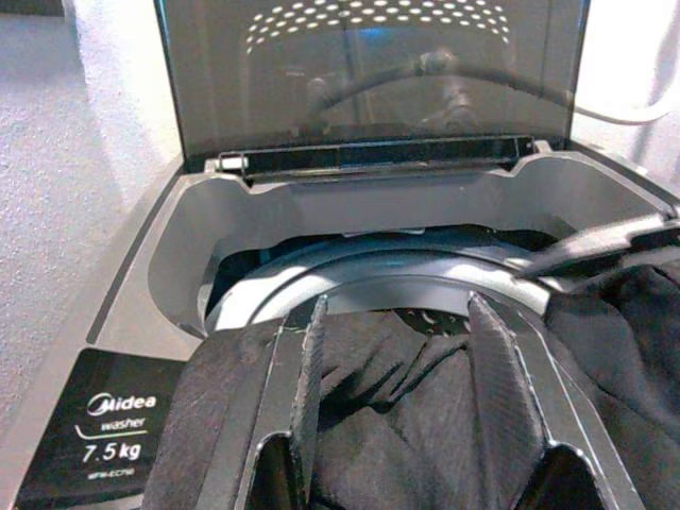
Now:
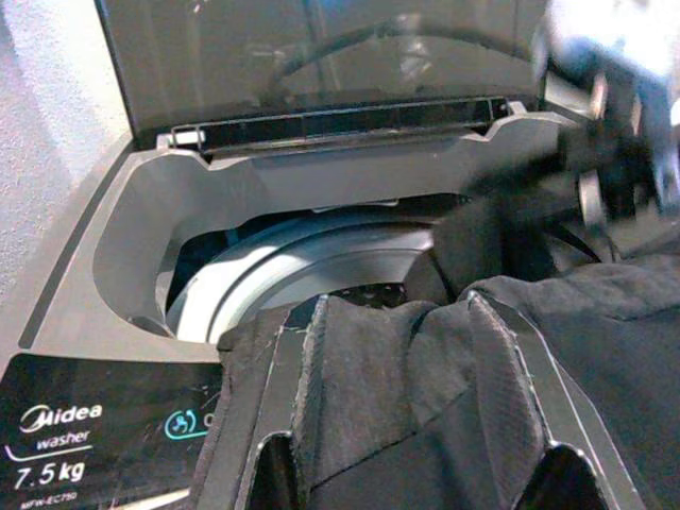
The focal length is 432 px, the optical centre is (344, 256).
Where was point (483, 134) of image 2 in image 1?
[509, 170]
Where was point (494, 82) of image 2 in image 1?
[521, 122]
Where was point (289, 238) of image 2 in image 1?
[319, 260]
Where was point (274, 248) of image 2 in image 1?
[304, 268]
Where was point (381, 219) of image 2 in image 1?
[409, 246]
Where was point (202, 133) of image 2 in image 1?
[245, 159]
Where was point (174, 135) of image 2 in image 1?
[221, 160]
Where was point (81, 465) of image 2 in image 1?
[137, 447]
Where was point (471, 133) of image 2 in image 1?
[497, 168]
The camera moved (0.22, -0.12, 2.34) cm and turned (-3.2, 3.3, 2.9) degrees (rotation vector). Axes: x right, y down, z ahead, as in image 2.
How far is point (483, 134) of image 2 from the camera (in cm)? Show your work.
In image 1: (509, 170)
Lens distortion: small
With the camera's turn undone = (509, 170) rotated by (3.2, -3.3, -2.9) degrees = (478, 139)
Parallax in x = 478 − 483 = -5 px, too small to triangulate
Depth by eye ≈ 44.0 cm
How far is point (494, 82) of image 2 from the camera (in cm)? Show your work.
In image 1: (521, 122)
Lens distortion: small
With the camera's turn undone = (521, 122) rotated by (3.2, -3.3, -2.9) degrees = (488, 90)
Parallax in y = 90 − 82 = 8 px, too small to triangulate
Depth by eye ≈ 44.4 cm
